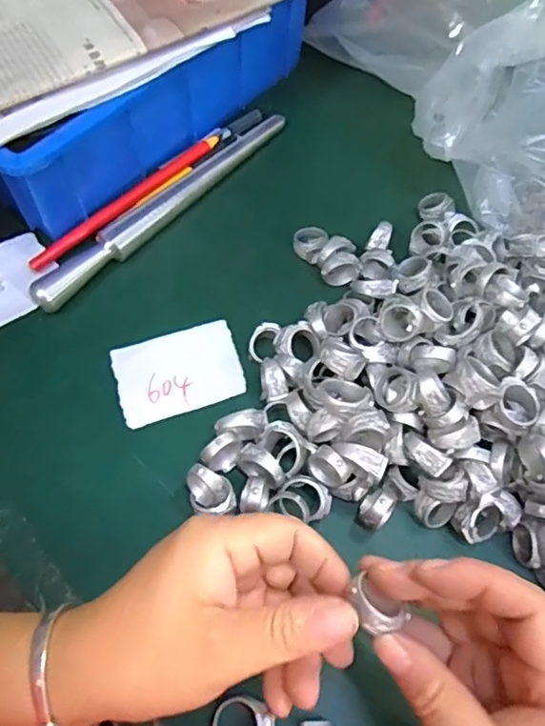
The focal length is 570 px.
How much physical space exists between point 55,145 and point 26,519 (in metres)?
0.214

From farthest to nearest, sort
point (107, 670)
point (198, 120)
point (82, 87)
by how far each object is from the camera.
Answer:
point (198, 120) → point (82, 87) → point (107, 670)

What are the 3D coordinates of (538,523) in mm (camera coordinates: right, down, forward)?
(142, 86, 303)

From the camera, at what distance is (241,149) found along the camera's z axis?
43.4 centimetres

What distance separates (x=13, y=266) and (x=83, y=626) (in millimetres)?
256

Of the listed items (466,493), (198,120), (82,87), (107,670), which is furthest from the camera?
(198,120)

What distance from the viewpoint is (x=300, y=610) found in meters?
0.211

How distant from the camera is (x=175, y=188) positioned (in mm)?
407

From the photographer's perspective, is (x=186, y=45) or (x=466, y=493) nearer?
(x=466, y=493)

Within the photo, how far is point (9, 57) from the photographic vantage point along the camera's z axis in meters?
0.337

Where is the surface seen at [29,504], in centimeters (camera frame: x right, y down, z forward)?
(-13.6, 7.9, 31.6)

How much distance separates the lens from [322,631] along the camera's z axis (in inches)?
8.13

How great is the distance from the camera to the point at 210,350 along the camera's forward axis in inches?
14.34

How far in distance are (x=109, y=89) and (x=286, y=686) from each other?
332 millimetres

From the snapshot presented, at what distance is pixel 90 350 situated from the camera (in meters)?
0.363

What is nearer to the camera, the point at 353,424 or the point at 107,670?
the point at 107,670

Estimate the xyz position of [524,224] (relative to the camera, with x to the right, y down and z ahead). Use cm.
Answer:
(18.5, -10.2, 41.6)

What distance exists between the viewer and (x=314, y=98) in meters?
0.472

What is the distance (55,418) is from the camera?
34.4 cm

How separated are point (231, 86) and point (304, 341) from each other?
0.216m

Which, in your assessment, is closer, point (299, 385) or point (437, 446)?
point (437, 446)

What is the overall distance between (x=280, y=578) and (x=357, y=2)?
1.396ft

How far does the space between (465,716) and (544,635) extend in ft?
0.135
